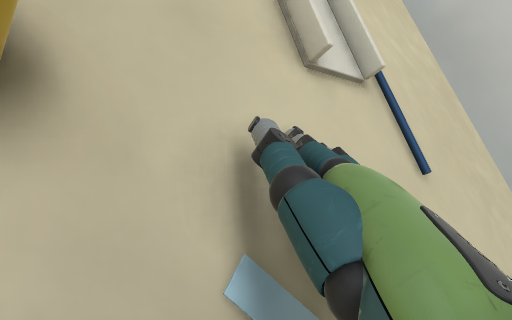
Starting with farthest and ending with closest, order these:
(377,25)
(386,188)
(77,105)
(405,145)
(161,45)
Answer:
(377,25) > (405,145) > (161,45) > (77,105) > (386,188)

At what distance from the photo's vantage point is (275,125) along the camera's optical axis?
17.1 centimetres

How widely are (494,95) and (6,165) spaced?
87.0 centimetres

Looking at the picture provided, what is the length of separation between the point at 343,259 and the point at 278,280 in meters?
0.097

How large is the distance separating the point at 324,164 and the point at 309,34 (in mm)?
195

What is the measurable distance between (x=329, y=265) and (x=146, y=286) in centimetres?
8.3

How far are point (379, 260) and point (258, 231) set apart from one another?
10.8cm

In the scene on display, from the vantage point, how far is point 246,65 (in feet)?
0.829

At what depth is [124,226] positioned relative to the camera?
0.143m

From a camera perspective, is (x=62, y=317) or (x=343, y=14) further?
(x=343, y=14)

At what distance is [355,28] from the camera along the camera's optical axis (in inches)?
14.67

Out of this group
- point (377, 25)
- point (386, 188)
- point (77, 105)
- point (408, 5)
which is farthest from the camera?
point (408, 5)

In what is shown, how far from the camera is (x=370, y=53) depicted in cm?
35.8

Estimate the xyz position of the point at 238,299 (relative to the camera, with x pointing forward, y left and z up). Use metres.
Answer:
(0.159, 0.009, -0.068)

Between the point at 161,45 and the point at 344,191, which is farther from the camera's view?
the point at 161,45

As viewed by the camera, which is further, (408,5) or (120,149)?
(408,5)

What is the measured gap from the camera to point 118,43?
0.608 feet

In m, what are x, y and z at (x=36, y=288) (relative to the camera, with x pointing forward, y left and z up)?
(0.115, 0.078, -0.046)

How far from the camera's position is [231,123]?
21.3cm

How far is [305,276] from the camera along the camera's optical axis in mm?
194

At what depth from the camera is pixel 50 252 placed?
122 mm

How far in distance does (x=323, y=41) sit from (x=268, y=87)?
76 millimetres

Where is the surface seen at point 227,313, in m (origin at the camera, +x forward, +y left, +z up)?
(0.154, 0.014, -0.073)
